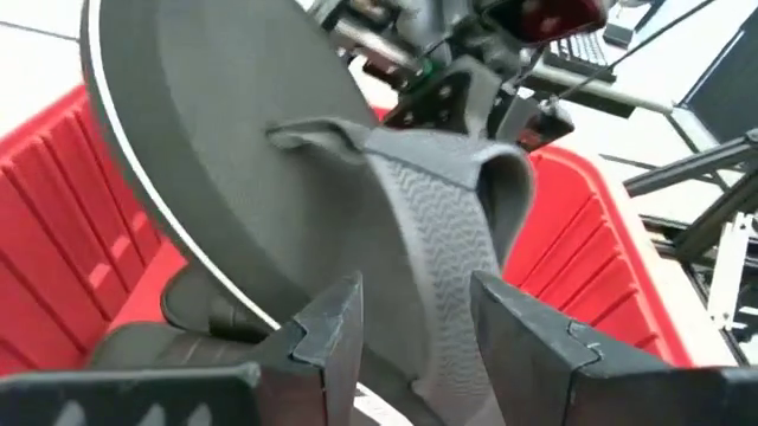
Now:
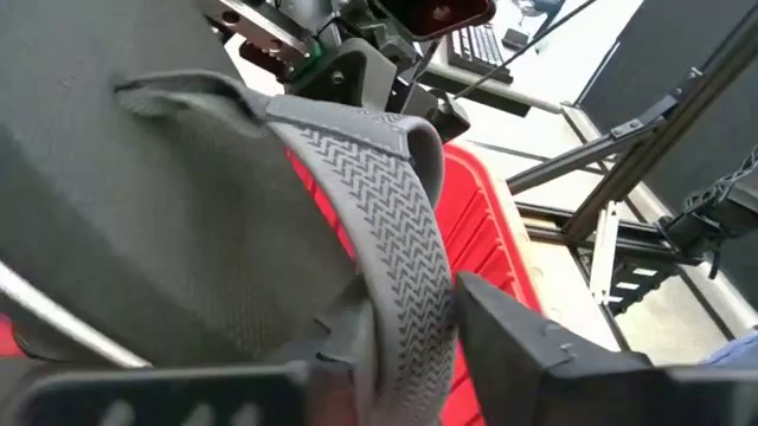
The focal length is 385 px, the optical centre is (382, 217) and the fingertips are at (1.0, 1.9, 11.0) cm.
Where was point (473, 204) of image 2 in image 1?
[585, 210]
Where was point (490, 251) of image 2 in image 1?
[608, 260]
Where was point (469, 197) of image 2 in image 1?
[581, 202]
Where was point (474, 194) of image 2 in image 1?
[587, 200]
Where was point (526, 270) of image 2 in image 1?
[653, 283]
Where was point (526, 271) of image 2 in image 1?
[653, 284]
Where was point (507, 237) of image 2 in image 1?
[629, 246]
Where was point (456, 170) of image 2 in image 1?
[566, 175]
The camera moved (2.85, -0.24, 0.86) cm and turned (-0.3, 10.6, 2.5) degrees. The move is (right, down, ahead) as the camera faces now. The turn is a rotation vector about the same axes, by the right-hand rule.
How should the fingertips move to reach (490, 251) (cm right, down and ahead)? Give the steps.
Match in image 1: (608, 260)
Lens distortion: small
With the camera's turn undone = (608, 260) rotated by (0.3, -10.6, -2.5) degrees = (522, 247)
Parallax in x = 522 − 490 = 32 px
Pixels from centre = 522 − 382 = 140 px
Depth = (focal length × move right − pixels from centre × move ahead) / parallax = (385 × 2.85 − 140 × 0.86) / 32 = (1097.25 − 120.4) / 32 = 976.85 / 32 = 30.5 cm
Right of the camera = (x − centre x) × depth / focal length = (490 − 382) × 30.5 / 385 = 8.6 cm
Down from the camera = (y − centre y) × depth / focal length = (251 − 217) × 30.5 / 385 = 2.7 cm
Offset = (right, down, depth) − fingertips = (8.6, 2.7, 30.5) − (1.0, 1.9, 11.0) = (7.6, 0.8, 19.5) cm
Is that point where the fingertips would close? no
